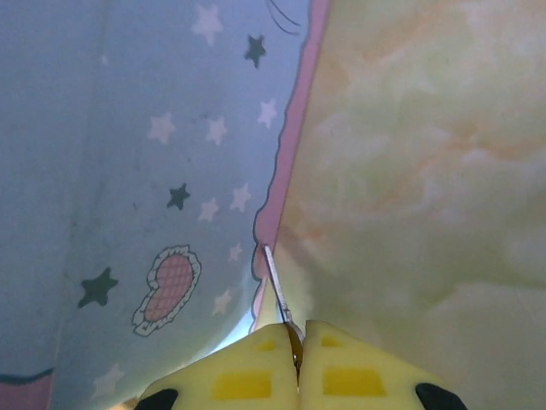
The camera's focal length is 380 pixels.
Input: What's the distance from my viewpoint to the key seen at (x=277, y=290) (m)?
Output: 0.105
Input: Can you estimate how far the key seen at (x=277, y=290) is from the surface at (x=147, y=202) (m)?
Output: 0.049
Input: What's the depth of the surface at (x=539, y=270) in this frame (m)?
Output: 0.073
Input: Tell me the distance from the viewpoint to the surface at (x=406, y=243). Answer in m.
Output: 0.087
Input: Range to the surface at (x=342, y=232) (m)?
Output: 0.096
